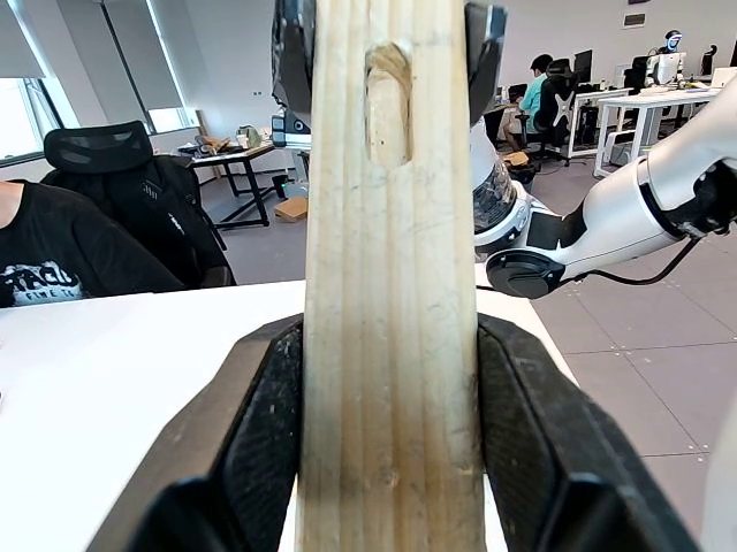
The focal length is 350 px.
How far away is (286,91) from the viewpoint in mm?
112

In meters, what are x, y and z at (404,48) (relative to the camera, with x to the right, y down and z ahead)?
(0.007, -0.067, 0.094)

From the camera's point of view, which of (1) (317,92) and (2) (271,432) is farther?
(1) (317,92)

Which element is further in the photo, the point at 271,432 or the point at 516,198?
the point at 516,198

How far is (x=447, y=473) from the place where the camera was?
7.4 cm

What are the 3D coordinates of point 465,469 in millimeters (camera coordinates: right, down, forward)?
(19, 36, 74)

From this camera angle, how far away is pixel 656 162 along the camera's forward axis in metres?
0.271

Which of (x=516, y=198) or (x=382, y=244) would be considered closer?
(x=382, y=244)

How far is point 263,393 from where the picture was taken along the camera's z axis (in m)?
0.063

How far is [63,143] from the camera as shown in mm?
955

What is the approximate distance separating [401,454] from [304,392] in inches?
1.00

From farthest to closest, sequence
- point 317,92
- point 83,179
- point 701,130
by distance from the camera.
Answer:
point 83,179
point 701,130
point 317,92

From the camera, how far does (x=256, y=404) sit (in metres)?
0.061

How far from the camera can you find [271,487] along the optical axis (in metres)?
0.065

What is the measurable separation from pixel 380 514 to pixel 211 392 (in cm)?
4.4

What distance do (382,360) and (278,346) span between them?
0.076ft

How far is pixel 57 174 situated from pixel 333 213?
4.207 ft

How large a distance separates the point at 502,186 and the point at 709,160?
13.9 cm

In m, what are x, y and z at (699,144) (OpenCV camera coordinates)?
(0.226, -0.108, 0.242)

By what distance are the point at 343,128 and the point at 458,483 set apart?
89 millimetres

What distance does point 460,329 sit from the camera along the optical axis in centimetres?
7.9

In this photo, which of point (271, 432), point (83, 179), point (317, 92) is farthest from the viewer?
point (83, 179)

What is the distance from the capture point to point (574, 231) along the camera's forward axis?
32.3 cm
